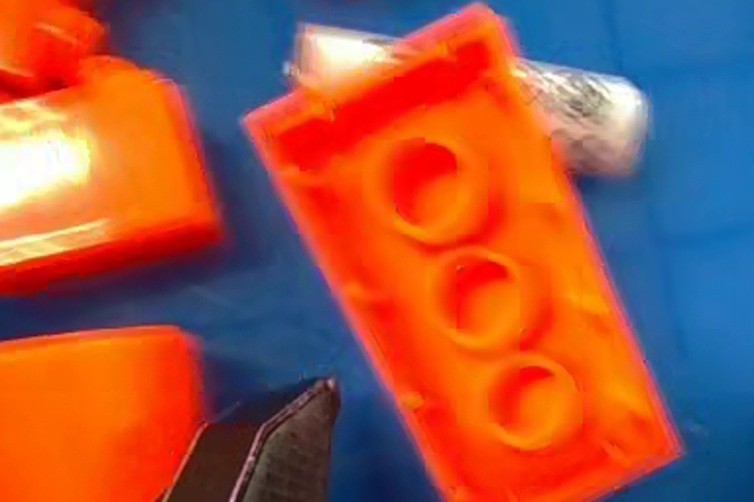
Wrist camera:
After rotating the picture half a turn, is the battery at pixel <595, 113> on the right or left of the orange block at pixel <428, 193>?
left

Turn the photo upside down with a half-turn. Is the battery at pixel <595, 113> then to the left or right of the orange block at pixel <428, 193>?
left

In OpenGL-style texture coordinates with v = 0 at the bottom of the image, which has the greater v, the battery at pixel <595, 113> or the orange block at pixel <428, 193>?
the battery

